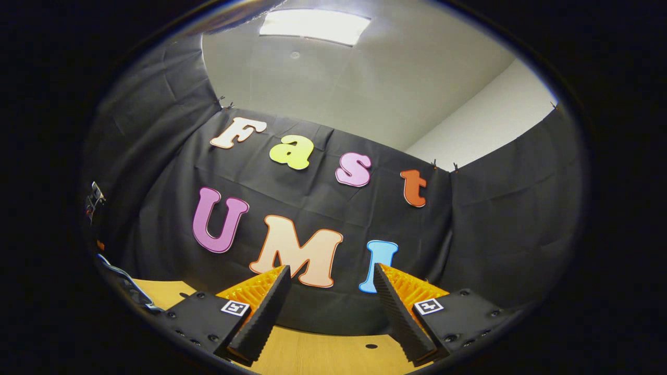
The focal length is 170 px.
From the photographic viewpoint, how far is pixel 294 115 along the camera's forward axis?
2423mm

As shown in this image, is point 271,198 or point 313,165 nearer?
point 271,198

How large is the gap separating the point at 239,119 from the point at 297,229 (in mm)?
923

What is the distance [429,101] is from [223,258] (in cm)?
261.1

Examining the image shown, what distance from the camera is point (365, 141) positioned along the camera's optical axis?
105.2 centimetres

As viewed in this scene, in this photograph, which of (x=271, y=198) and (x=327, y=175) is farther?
(x=327, y=175)

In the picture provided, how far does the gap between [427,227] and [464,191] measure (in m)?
0.448

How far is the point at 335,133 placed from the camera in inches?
40.94

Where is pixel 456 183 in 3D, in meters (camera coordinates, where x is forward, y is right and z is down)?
(1.028, 0.930, -0.067)

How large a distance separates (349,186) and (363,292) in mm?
591

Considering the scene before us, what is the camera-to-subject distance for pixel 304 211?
0.726 m

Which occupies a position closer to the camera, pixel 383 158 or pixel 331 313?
pixel 331 313

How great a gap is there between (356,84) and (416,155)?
1.443m

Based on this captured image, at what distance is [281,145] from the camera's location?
0.884 metres

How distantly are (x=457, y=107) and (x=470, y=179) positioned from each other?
1507mm

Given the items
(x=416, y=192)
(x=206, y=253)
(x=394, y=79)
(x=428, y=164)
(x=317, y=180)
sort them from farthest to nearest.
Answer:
(x=394, y=79) > (x=428, y=164) > (x=416, y=192) > (x=317, y=180) > (x=206, y=253)

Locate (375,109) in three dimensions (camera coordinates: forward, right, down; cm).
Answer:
(202.9, 57.9, -130.1)

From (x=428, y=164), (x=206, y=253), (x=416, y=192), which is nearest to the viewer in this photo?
(x=206, y=253)

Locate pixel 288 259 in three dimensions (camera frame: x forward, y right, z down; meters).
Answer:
(0.606, -0.183, 0.312)

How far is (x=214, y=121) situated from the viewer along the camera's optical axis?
831 millimetres

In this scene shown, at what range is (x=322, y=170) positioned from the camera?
2.853 ft

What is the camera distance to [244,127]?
0.882 metres

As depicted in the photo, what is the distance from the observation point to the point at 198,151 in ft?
2.276
